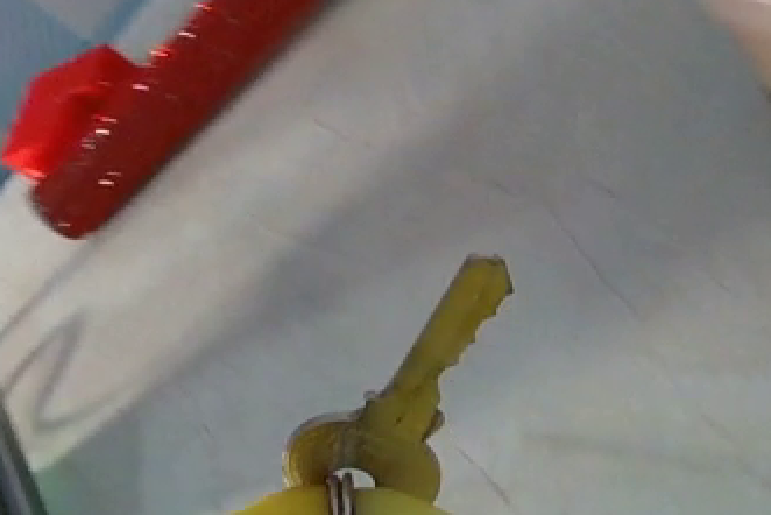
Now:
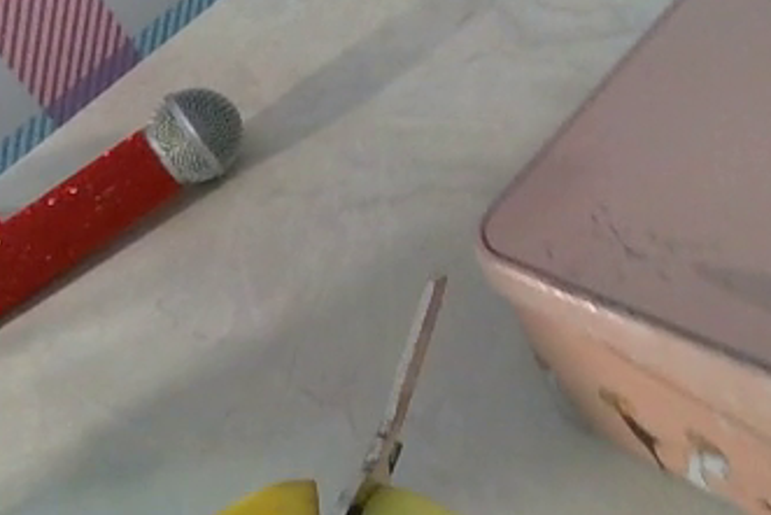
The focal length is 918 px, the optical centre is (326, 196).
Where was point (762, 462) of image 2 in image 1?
out of view
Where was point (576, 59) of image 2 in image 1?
out of view
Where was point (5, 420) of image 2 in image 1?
[187, 262]
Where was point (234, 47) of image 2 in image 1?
out of view
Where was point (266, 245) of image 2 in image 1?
[421, 37]
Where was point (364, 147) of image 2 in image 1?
out of view
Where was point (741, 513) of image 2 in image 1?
out of view
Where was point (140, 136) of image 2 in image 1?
out of view
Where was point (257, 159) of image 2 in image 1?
out of view
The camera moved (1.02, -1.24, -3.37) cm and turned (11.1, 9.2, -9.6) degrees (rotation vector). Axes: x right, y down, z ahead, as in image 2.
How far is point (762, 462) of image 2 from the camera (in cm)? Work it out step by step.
Same point in image 1: out of view, so can't triangulate
Depth ≈ 22.9 cm
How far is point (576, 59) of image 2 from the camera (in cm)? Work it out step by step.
Same point in image 1: out of view, so can't triangulate
Depth ≈ 44.6 cm
